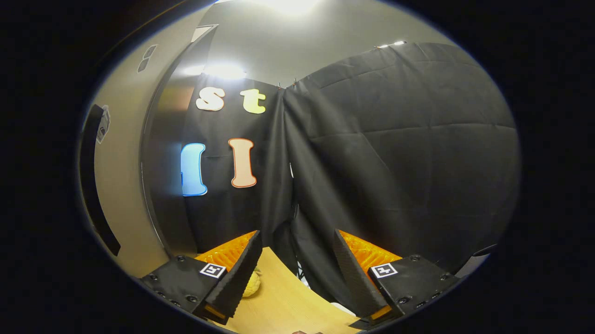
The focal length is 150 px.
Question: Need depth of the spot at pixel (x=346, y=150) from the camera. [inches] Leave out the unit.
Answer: 25.5

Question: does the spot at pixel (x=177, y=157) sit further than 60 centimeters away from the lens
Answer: no

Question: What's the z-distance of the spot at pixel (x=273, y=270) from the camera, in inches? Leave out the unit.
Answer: 21.9

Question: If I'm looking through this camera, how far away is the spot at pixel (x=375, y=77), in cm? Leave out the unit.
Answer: 50.9

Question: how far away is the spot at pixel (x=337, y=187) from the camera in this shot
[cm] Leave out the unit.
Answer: 68.7

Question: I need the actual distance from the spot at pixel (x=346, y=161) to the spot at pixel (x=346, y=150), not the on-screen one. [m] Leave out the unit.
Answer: 0.053

